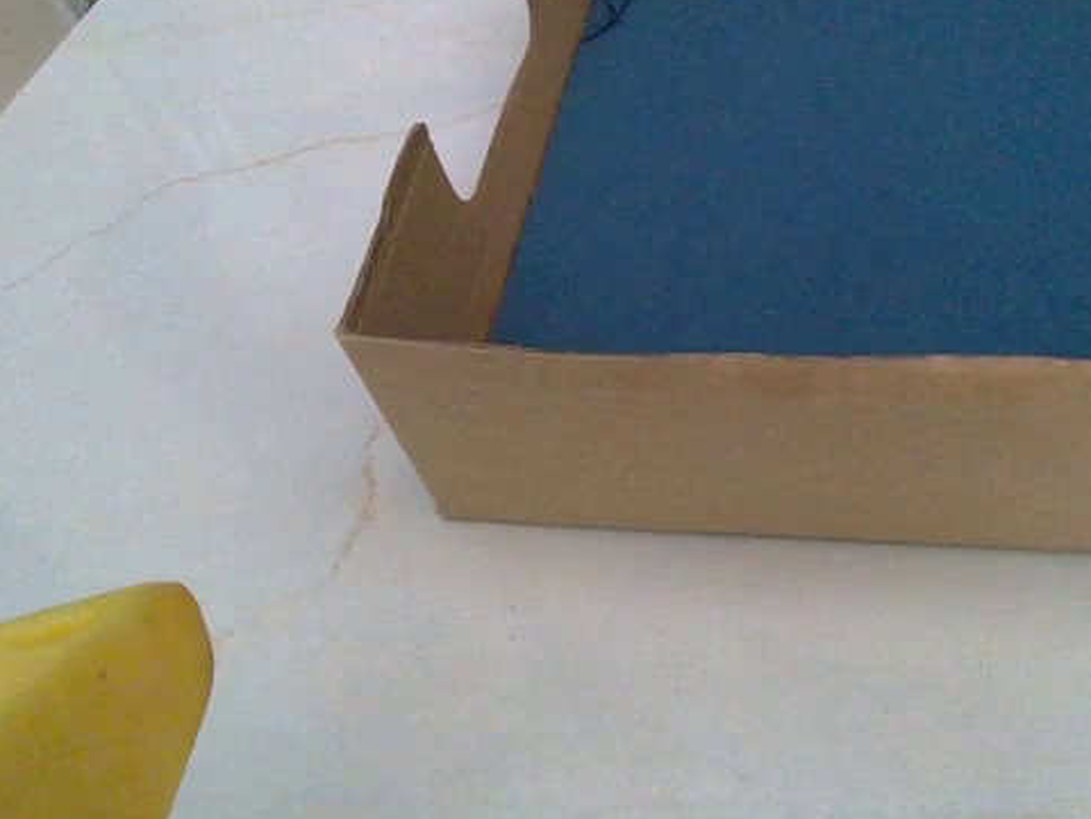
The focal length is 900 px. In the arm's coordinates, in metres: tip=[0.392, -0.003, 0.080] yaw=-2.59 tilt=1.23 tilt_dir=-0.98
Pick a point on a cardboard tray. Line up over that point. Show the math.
Cardboard tray: at (860, 444)
Spot straight below the gripper: (698, 808)
Gap right in the picture ≈ 0.030 m
Gap up in the picture ≈ 0.039 m
Picture right, in the arm's axes = (cos(yaw), sin(yaw)) = (cos(-2.59), sin(-2.59)) = (-0.852, -0.524)
Picture up, in the arm's axes = (-sin(yaw), cos(yaw)) = (0.524, -0.852)
Move = gap right · picture right + gap up · picture up = 0.030 · (-0.852, -0.524) + 0.039 · (0.524, -0.852) = (-0.005, -0.049) m
Target = tip + move = (0.392, -0.003) + (-0.005, -0.049) = (0.387, -0.052) m
Distance to move = √((-0.005)² + (-0.049)²) = 0.049 m
Already lined up (within 0.02 m)? 0.049 ≥ 0.02, so no
